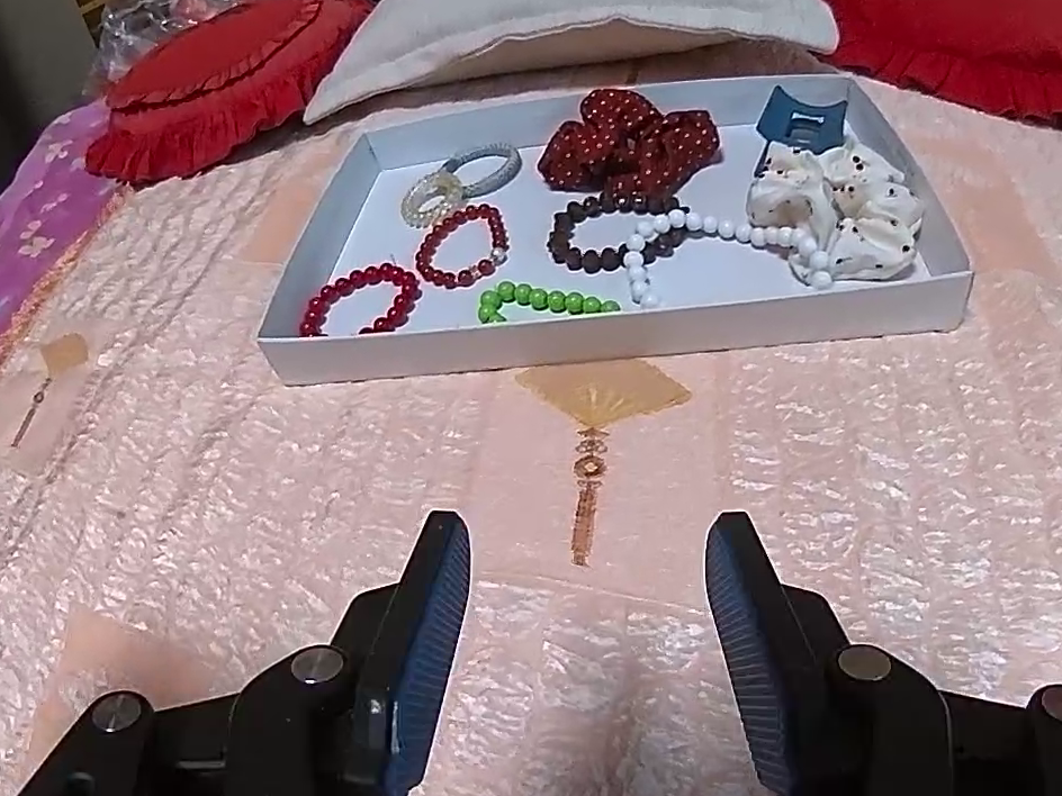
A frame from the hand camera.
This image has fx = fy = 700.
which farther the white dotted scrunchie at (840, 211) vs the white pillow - the white pillow
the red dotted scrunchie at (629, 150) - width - 3.6 in
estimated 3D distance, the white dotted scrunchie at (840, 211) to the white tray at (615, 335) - 5.0 in
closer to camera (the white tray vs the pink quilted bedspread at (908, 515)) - the pink quilted bedspread
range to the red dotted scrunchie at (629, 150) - 15.0 in
